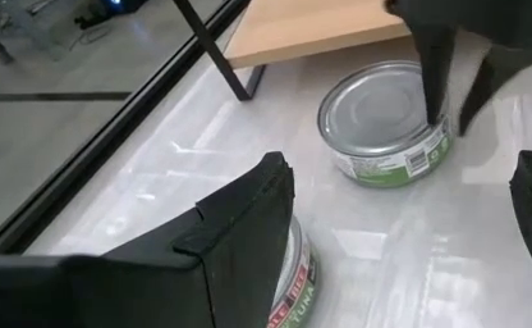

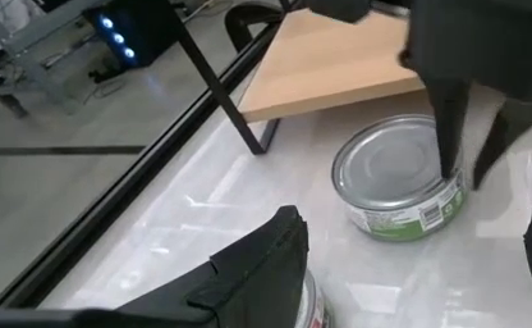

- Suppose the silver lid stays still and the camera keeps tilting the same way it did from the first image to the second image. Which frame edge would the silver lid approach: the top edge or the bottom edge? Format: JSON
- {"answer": "the bottom edge"}
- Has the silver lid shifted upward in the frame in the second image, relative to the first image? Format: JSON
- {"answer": "no"}
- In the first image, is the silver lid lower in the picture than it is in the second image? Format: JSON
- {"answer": "no"}
